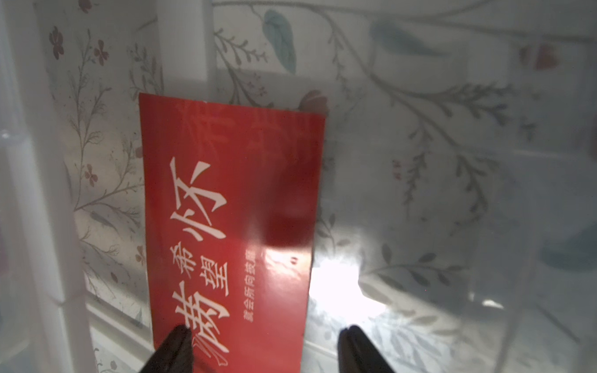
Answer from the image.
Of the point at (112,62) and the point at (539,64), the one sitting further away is the point at (112,62).
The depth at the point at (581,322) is 9.4 centimeters.
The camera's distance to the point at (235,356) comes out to 15.2 centimeters.
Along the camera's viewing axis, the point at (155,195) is 14.6 centimeters out.
